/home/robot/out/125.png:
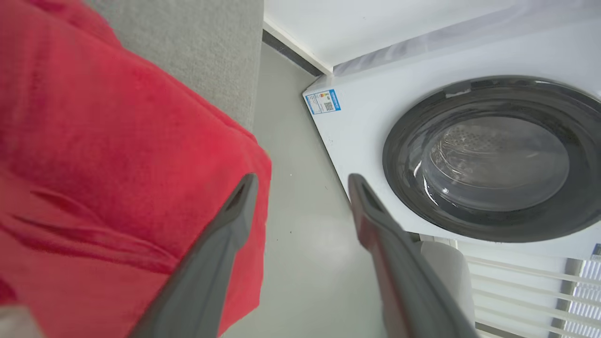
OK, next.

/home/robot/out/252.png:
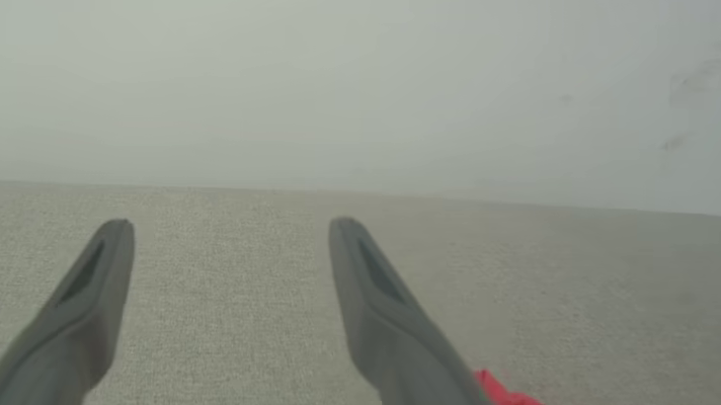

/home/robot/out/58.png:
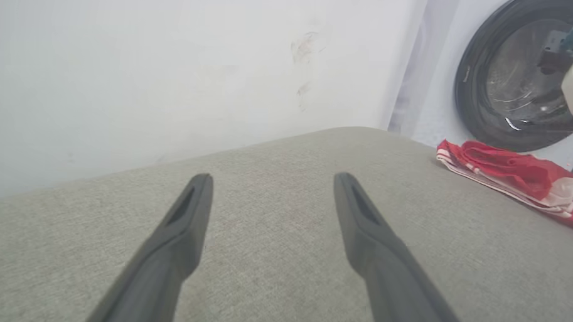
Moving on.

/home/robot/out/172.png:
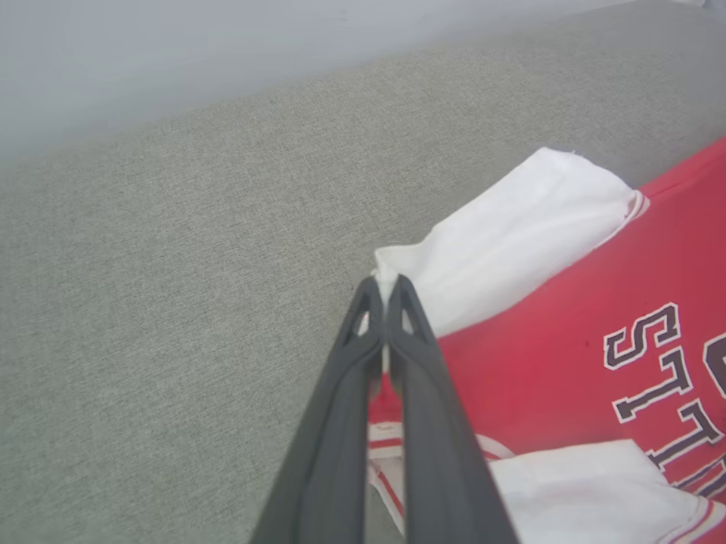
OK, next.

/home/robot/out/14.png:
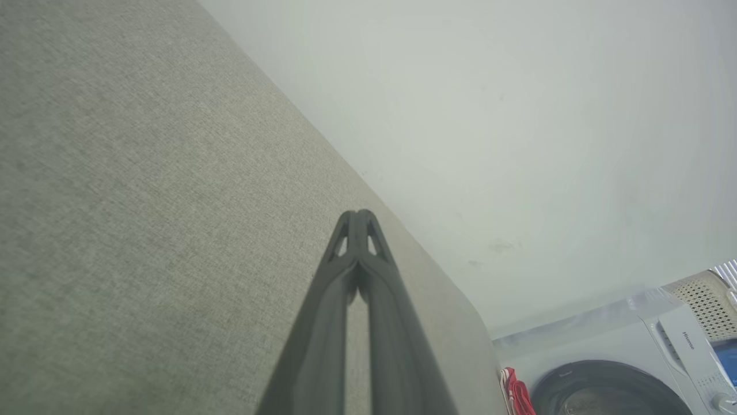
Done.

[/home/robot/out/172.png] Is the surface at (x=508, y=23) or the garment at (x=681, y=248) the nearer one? The garment at (x=681, y=248)
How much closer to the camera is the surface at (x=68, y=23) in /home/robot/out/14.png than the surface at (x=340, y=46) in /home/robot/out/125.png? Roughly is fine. 19 in
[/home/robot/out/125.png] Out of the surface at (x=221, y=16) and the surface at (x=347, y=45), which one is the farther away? The surface at (x=347, y=45)
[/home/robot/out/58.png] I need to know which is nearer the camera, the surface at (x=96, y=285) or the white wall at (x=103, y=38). The surface at (x=96, y=285)
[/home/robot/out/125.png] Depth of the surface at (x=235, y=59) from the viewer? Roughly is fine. About 8 in
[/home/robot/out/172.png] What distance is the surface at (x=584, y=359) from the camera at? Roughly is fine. About 9 in
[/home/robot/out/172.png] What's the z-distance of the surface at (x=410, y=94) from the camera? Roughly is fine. About 13 in
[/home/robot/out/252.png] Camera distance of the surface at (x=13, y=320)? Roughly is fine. About 10 in
